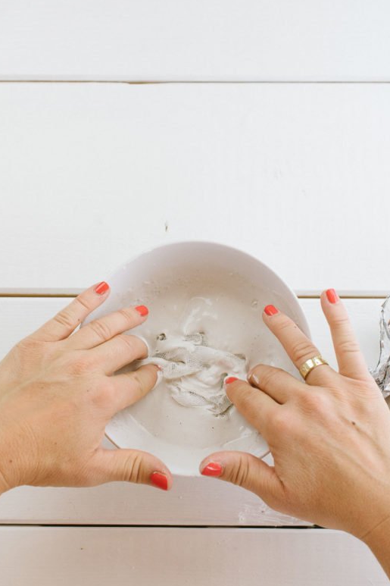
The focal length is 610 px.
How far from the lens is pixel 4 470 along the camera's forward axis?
502 millimetres

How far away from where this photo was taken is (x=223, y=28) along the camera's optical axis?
0.75 metres

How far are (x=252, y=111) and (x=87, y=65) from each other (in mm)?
210

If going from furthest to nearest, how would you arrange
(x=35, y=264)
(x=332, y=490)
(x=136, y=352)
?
(x=35, y=264) > (x=136, y=352) > (x=332, y=490)

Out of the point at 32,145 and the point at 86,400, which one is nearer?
the point at 86,400

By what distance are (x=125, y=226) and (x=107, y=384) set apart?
230mm

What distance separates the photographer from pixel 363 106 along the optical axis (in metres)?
0.74

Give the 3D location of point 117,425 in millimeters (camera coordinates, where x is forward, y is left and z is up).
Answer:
(582, 75, -128)

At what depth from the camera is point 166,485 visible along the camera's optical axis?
519 millimetres

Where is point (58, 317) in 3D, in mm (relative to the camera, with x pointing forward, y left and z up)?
(560, 127, -23)

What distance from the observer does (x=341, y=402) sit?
52 centimetres

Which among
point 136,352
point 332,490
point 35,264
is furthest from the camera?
point 35,264

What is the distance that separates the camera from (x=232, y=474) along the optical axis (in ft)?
1.69

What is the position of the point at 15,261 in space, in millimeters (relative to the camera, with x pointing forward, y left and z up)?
(695, 207, 37)

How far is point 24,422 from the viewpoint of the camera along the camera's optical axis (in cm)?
51

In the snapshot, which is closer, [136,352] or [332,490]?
[332,490]

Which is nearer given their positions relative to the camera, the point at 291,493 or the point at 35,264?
the point at 291,493

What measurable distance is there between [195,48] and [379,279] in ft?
1.17

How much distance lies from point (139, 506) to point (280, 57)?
550mm

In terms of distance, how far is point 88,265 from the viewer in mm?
691

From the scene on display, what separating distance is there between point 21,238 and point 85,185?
10cm

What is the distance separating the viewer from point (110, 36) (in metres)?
0.75

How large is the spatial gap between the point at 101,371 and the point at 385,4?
577 millimetres
